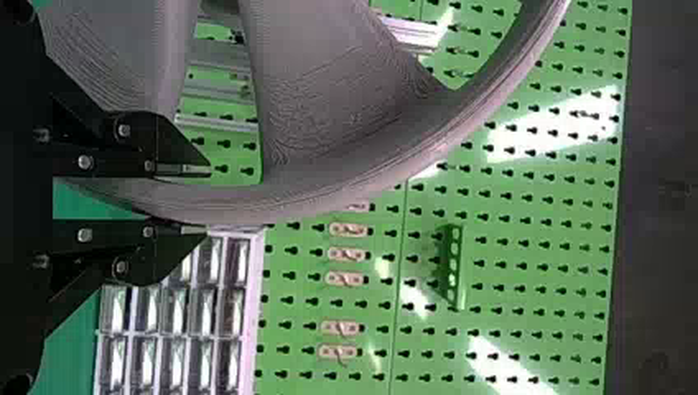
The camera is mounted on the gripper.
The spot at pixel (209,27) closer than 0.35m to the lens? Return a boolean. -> False
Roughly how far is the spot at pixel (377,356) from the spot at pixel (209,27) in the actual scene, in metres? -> 0.746m
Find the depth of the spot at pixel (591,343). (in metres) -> 0.799m
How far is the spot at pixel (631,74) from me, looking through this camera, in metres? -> 0.890m
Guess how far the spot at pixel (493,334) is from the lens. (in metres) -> 0.776m
